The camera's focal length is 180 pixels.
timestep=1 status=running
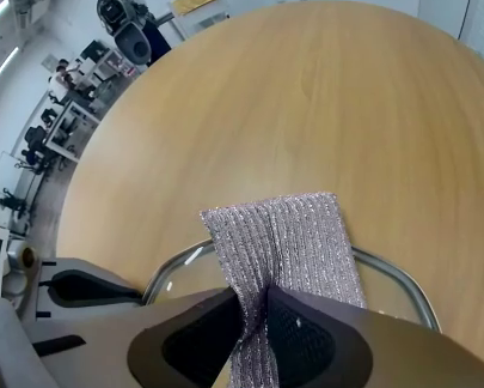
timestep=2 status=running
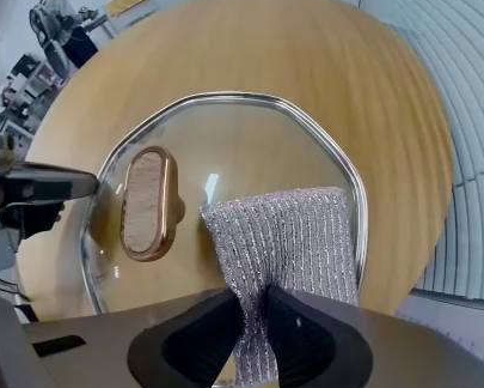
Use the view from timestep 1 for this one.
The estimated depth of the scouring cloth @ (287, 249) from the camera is 10.8 cm.
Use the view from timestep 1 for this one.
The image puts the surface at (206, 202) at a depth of 19.2 cm.
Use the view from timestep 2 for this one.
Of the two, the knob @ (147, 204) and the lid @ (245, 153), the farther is the lid.
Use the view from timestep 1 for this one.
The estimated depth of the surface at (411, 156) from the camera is 12.5 cm.
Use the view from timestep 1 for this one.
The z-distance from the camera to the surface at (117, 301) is 14.2 cm.
